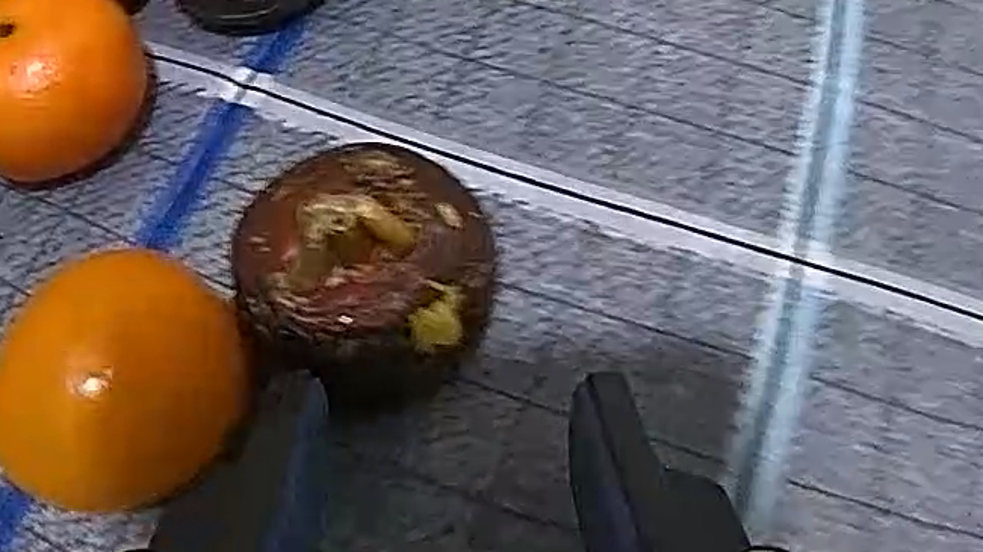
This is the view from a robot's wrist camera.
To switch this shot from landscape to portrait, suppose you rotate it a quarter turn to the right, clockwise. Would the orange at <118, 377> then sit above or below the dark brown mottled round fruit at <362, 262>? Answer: above
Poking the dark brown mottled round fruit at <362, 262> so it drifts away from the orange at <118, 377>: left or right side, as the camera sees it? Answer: left
